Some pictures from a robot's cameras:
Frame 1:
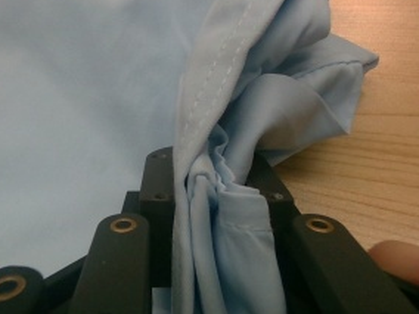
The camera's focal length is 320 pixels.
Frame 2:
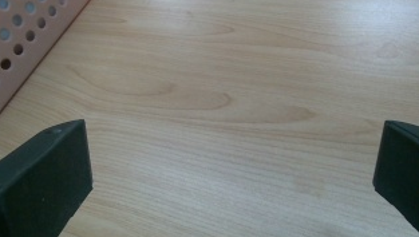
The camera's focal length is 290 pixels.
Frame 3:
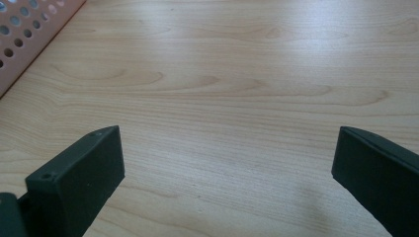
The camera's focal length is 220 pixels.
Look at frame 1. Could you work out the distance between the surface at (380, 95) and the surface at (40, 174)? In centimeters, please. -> It's about 13.6 centimetres.
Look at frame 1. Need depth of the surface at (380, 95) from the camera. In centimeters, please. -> About 13.4 centimetres.
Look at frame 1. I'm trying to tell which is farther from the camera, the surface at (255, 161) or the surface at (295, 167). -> The more distant is the surface at (295, 167).
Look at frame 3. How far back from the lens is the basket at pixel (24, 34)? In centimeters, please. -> Roughly 22.6 centimetres from the viewpoint.
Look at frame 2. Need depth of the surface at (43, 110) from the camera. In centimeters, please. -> Maybe 21.0 centimetres.
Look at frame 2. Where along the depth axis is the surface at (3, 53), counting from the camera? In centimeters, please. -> I'd say 20.5 centimetres.
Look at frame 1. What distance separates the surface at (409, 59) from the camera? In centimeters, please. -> I'd estimate 14.2 centimetres.
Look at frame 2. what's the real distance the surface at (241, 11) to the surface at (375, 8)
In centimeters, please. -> roughly 9.6 centimetres
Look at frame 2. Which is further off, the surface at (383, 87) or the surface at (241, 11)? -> Probably the surface at (241, 11).
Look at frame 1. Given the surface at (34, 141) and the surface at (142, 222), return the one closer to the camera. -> The surface at (142, 222), I think.
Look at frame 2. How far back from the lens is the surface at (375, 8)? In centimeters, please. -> Looks like 20.4 centimetres.
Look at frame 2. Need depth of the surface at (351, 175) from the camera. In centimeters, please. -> Around 14.8 centimetres.
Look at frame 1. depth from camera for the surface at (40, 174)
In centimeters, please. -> Close to 11.6 centimetres.
